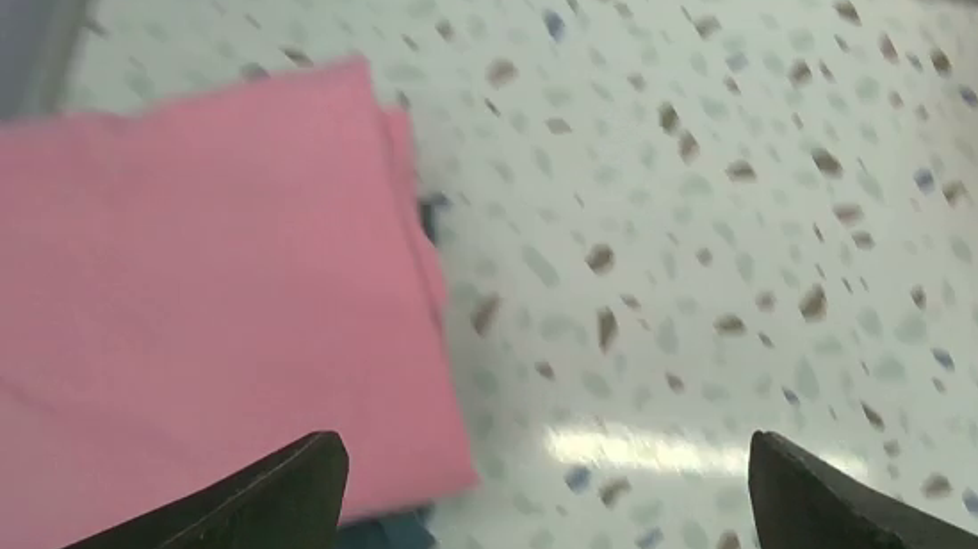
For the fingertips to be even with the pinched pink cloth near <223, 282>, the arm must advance 0.158 m.
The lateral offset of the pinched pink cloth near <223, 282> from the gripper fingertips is 0.162 m left.
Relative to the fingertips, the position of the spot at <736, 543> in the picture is lower.
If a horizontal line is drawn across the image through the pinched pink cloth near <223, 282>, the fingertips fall below it.
